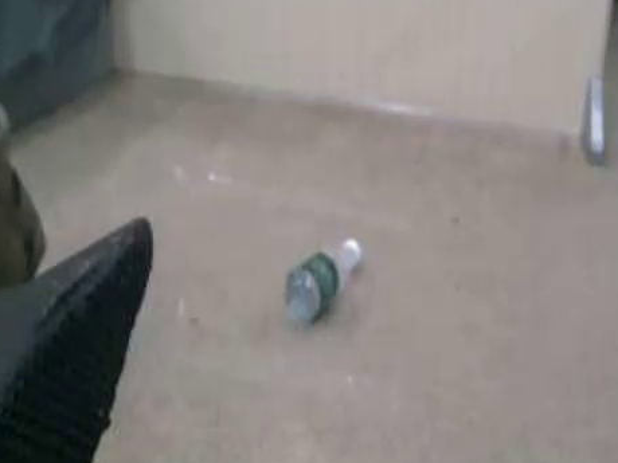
From this vantage point, how far off is pixel x=324, y=46? [inches] Use a full sentence.

Looking through the camera, pixel x=324, y=46 is about 65.6 inches away.

Compared with pixel x=378, y=252, is pixel x=554, y=344 farther from the camera? (Y/N)

N

How far into the scene is pixel x=383, y=242, counting from the camera? [inches] Use a full sentence.

The estimated depth of pixel x=383, y=242 from the camera is 44.2 inches.

How far from the camera would you say pixel x=388, y=97 is? [inches] Use a full sentence.

Seen from the camera, pixel x=388, y=97 lies at a depth of 65.4 inches.

Is pixel x=364, y=101 more than 34 inches from where the picture was taken? (Y/N)

Y

how far between pixel x=383, y=242 and pixel x=388, y=97
[inches] Use a full sentence.

In the real scene, pixel x=383, y=242 and pixel x=388, y=97 are separated by 24.0 inches, point to point.

